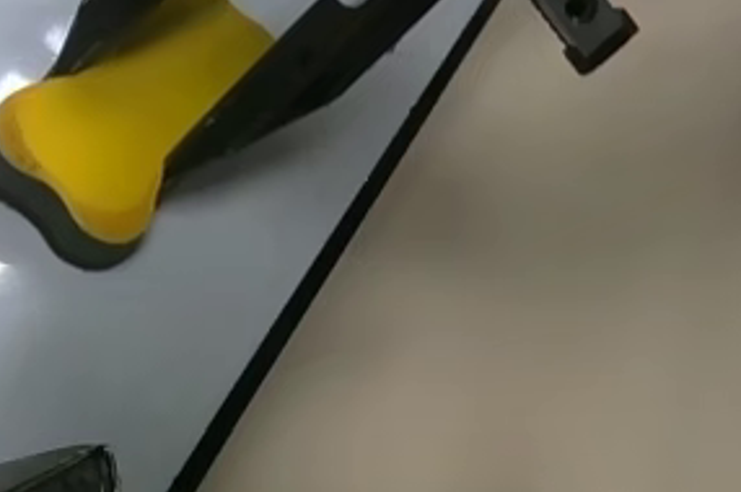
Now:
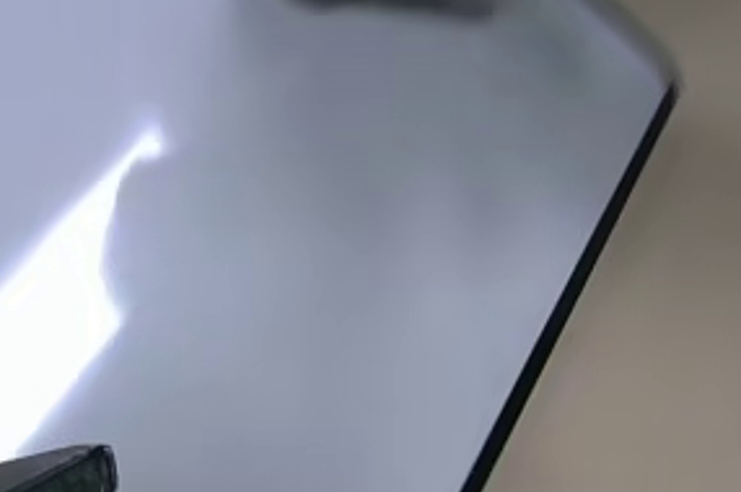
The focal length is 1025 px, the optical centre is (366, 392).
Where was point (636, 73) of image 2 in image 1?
out of view
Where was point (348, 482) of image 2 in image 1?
[138, 343]
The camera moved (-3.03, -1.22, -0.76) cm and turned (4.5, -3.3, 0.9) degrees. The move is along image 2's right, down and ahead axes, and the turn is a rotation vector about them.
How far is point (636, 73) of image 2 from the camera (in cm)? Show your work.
Match in image 1: out of view, so can't triangulate
Estimated depth ≈ 31.4 cm
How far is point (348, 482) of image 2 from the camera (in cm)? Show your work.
Match in image 1: (138, 343)
Lens distortion: small
Without the rotation = (138, 343) rotated by (-4.5, 3.3, -0.9) degrees = (199, 427)
Disparity in x = 199 - 348 = -149 px
Pixels from centre = 199 - 366 = -167 px
Depth = (focal length · move right - pixels from centre · move ahead) / disparity = (1025 · (-3.03) - (-167) · (-0.76)) / (-149) = (-3105.75 - 126.92) / (-149) = -3232.67 / (-149) = 21.7 cm
